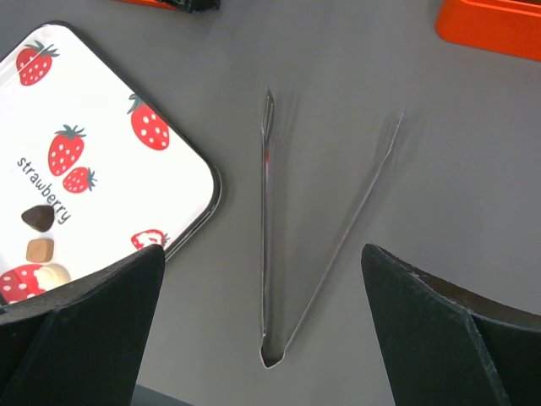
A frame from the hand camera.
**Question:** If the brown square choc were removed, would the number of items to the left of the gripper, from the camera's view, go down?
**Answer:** yes

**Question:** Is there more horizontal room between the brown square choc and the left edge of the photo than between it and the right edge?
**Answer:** no

